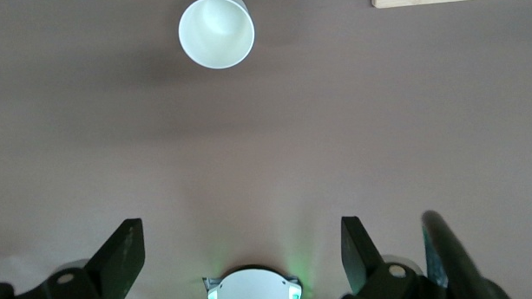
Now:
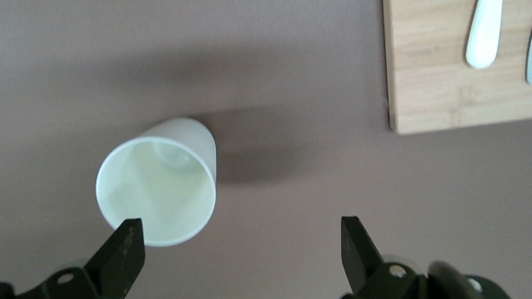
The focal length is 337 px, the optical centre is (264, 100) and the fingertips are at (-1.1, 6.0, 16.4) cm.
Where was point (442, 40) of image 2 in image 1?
out of view
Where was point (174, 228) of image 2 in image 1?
[223, 60]
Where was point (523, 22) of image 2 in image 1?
out of view
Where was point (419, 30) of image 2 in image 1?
out of view
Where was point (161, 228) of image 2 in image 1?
[214, 60]
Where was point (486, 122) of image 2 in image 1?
[438, 2]
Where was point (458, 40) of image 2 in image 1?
out of view
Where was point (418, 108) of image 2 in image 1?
out of view
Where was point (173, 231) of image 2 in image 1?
[222, 62]
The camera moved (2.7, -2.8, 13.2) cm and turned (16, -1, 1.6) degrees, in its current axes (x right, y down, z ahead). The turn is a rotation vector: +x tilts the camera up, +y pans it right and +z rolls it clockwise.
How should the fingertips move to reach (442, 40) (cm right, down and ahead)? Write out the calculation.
In image 1: out of view, so can't triangulate
Depth ≈ 25.9 cm
Right of the camera = (x - centre x) · depth / focal length = (442 - 264) · 25.9 / 337 = 13.7 cm
Down from the camera = (y - centre y) · depth / focal length = (40 - 100) · 25.9 / 337 = -4.6 cm
Offset = (right, down, depth) - fingertips = (13.7, -4.6, 25.9) - (-1.1, 6.0, 16.4) = (14.8, -10.6, 9.5) cm
Between the fingers? no
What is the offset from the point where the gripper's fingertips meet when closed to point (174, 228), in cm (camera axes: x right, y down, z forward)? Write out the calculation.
In image 1: (223, 60)
Lens distortion: small
With the camera's turn undone = (223, 60) rotated by (-16, 1, -1.6) degrees = (229, 156)
Disparity in y = 156 - 228 = -72 px
Pixels from centre = 156 - 100 = 56 px
Depth = (focal length · move down - pixels from centre · move ahead) / disparity = (337 · (-2.8) - 56 · 13.2) / (-72) = (-943.6 - 739.2) / (-72) = -1682.8 / (-72) = 23.4 cm
Right of the camera = (x - centre x) · depth / focal length = (174 - 264) · 23.4 / 337 = -6.2 cm
Down from the camera = (y - centre y) · depth / focal length = (228 - 100) · 23.4 / 337 = 8.9 cm
Offset = (right, down, depth) - fingertips = (-6.2, 8.9, 23.4) - (-1.1, 6.0, 16.4) = (-5.1, 2.9, 7.0) cm
Between the fingers? no
